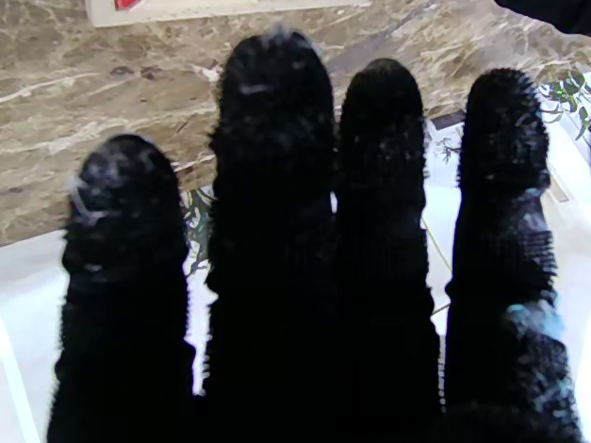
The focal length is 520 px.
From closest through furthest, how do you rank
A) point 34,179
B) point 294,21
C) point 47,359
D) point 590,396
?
1. point 294,21
2. point 34,179
3. point 47,359
4. point 590,396

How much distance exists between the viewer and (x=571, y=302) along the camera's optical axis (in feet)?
1.904

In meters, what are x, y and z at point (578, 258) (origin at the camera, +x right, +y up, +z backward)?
(0.345, -0.045, -0.601)

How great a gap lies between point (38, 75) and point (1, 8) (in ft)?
0.173

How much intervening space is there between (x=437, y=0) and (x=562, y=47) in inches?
10.46

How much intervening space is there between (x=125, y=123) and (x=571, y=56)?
0.508m

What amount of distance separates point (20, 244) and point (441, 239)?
40.6cm

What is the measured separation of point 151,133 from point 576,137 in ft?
1.859

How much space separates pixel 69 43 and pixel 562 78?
59.8 cm

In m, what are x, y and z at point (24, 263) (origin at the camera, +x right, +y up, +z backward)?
(-0.227, -0.033, -0.464)

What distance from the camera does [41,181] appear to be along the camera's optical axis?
384 millimetres

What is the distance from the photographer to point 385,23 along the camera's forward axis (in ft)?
1.165

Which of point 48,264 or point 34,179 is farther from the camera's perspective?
point 48,264

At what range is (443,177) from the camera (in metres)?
0.595

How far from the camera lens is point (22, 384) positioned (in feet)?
1.423

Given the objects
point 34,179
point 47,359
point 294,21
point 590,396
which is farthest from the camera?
point 590,396

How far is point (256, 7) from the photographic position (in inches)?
10.92

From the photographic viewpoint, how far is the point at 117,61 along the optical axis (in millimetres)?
291

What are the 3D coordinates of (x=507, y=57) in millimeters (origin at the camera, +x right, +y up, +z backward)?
(218, 168, -495)

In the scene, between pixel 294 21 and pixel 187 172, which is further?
pixel 187 172

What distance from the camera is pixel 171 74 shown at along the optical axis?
1.053ft

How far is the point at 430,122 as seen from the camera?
594 mm
